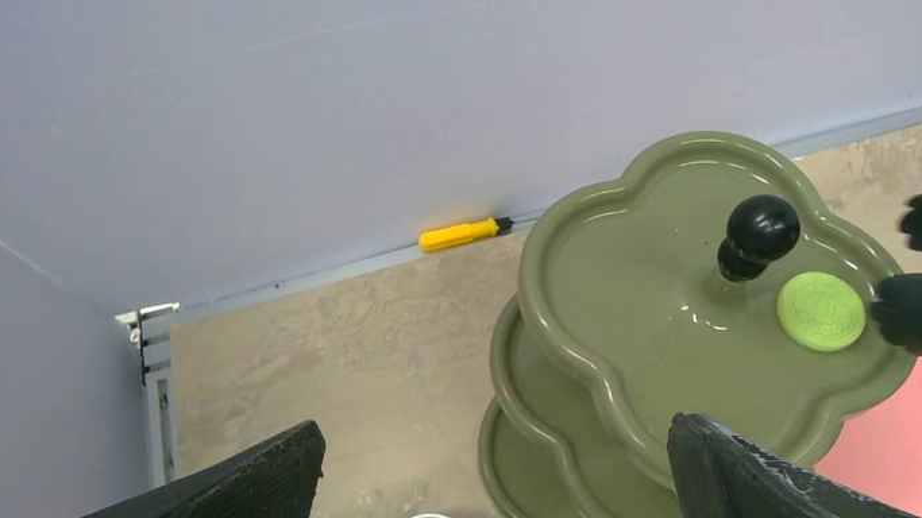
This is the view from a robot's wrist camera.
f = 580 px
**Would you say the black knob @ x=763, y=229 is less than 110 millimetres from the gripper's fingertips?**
nope

